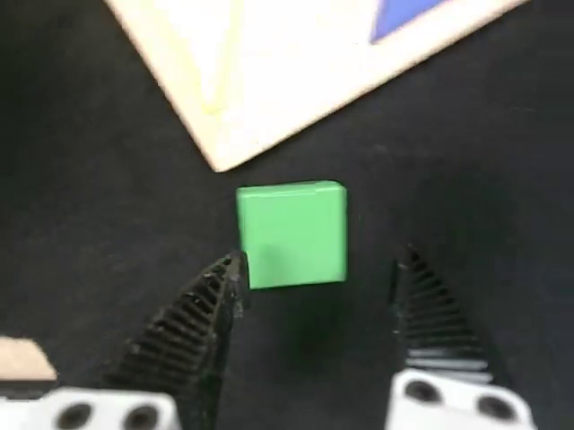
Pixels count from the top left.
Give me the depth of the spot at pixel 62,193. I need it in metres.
~0.131 m

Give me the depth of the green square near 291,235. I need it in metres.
~0.140 m

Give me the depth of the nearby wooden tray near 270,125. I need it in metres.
~0.133 m

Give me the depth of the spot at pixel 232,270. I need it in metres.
~0.118 m

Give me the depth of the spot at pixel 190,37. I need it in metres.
~0.122 m

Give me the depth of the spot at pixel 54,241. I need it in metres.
~0.136 m

